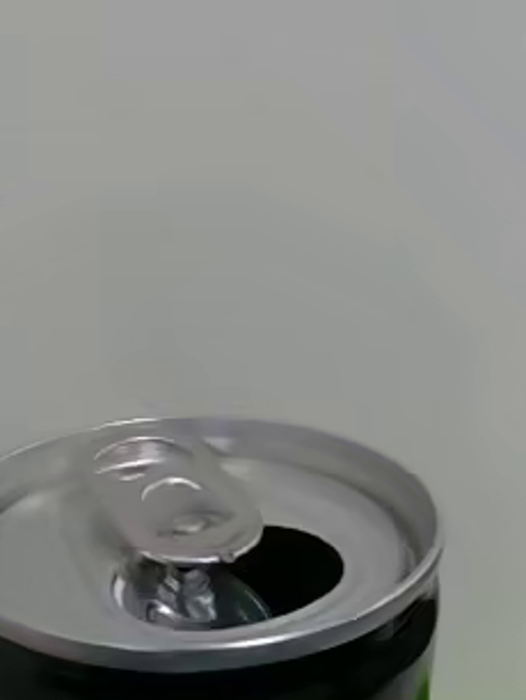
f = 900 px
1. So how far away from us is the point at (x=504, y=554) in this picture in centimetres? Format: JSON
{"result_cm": 31.8}
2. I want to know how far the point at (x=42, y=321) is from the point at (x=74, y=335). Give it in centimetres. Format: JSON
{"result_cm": 0.8}
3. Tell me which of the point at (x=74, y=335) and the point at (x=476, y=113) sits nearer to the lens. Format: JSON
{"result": "point at (x=74, y=335)"}
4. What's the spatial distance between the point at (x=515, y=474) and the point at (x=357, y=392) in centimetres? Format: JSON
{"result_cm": 9.0}
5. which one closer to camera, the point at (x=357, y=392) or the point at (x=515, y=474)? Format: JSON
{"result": "point at (x=357, y=392)"}
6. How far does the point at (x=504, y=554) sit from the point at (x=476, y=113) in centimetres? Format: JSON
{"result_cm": 15.4}
